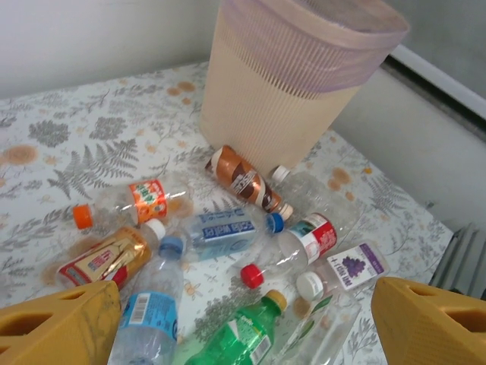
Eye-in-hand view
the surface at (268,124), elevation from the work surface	13.3 cm
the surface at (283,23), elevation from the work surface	27.6 cm
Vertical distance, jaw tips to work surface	31.3 cm
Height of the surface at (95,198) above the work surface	0.0 cm
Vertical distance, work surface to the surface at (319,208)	1.5 cm
